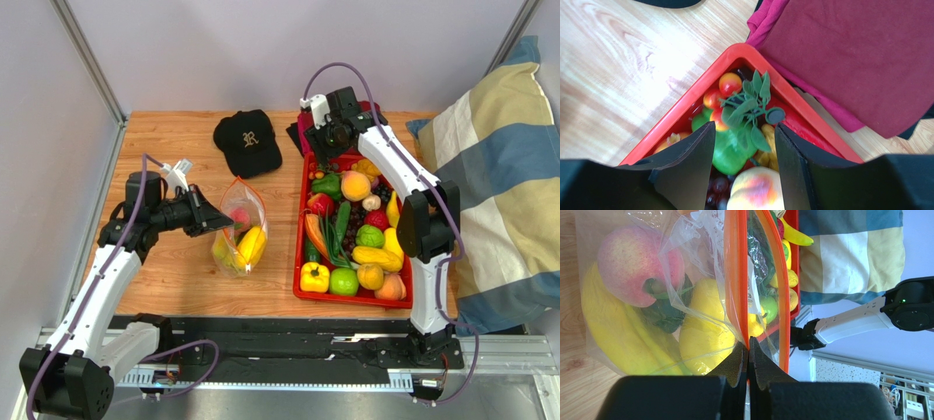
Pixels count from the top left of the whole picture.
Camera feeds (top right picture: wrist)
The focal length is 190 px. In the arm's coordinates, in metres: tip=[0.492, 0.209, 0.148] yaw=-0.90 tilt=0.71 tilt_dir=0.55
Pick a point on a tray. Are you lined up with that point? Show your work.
Tray: pixel (687, 109)
Going straight down, the gripper lands at: (740, 114)
Offset right in the picture ≈ -0.054 m
Offset up in the picture ≈ 0.003 m
Picture right, in the arm's axes = (cos(yaw), sin(yaw)) = (cos(-0.90), sin(-0.90)) = (0.622, -0.783)
Picture up, in the arm's axes = (-sin(yaw), cos(yaw)) = (0.783, 0.622)
Move = offset right × picture right + offset up × picture up = -0.054 × (0.622, -0.783) + 0.003 × (0.783, 0.622) = (-0.031, 0.044) m
Goal = tip + move = (0.492, 0.209) + (-0.031, 0.044) = (0.461, 0.253) m
Distance to move = √((-0.031)² + 0.044²) = 0.054 m
Lined up (within 0.02 m)? 0.054 ≥ 0.02, so no
